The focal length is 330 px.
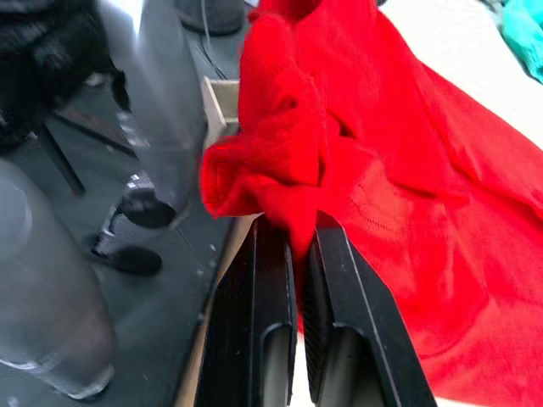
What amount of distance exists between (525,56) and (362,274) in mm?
449

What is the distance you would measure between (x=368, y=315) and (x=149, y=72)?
0.327 meters

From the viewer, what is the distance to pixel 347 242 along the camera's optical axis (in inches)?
2.84

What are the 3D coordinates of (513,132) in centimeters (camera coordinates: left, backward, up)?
(-17.7, -23.9, 5.0)

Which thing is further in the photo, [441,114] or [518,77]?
[518,77]

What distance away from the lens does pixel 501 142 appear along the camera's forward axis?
0.223 m

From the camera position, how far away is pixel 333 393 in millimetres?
65

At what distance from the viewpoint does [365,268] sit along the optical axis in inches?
2.69

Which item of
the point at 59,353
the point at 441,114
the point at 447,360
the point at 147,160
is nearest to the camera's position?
the point at 447,360

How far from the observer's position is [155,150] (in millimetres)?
412

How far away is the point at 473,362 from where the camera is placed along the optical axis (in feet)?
0.485

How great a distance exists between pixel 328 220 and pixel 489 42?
1.414ft

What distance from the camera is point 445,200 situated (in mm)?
185

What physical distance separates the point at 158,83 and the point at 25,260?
199mm

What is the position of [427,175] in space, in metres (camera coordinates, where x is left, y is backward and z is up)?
(-0.086, -0.183, 0.014)

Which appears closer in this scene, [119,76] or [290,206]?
[290,206]

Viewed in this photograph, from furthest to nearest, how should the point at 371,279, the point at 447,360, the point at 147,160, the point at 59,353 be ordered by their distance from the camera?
the point at 147,160
the point at 59,353
the point at 447,360
the point at 371,279

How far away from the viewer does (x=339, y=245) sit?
0.071 m

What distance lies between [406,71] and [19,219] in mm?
269

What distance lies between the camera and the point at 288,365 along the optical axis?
0.060 m

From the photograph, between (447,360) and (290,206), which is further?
(447,360)

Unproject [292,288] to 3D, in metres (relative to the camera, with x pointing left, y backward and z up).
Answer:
(-0.004, -0.063, -0.017)
